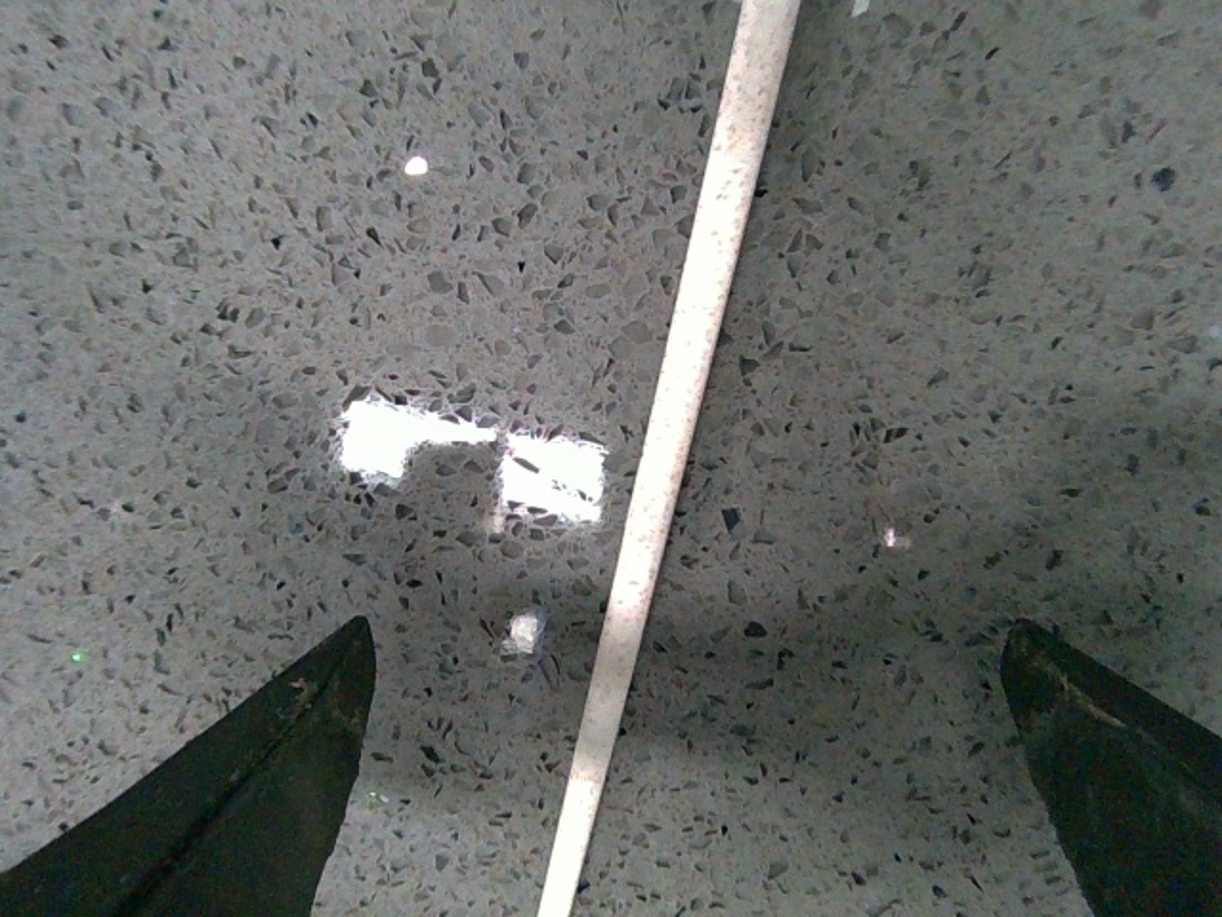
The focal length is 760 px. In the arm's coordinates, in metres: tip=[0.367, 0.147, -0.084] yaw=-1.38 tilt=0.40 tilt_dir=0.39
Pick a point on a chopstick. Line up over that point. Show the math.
Chopstick: at (669, 459)
Going straight down, the gripper lands at: (671, 614)
Offset right in the picture ≈ -0.001 m
Offset up in the picture ≈ 0.023 m
Picture right, in the arm's axes = (cos(yaw), sin(yaw)) = (cos(-1.38), sin(-1.38)) = (0.190, -0.982)
Picture up, in the arm's axes = (-sin(yaw), cos(yaw)) = (0.982, 0.190)
Move = offset right * picture right + offset up * picture up = -0.001 * (0.190, -0.982) + 0.023 * (0.982, 0.190) = (0.022, 0.005) m
New position = tip + move = (0.367, 0.147) + (0.022, 0.005) = (0.389, 0.152) m
Distance to move = sqrt(0.022^2 + 0.005^2) = 0.023 m
Lined up already (within 0.02 m)? 0.023 >= 0.02, so no
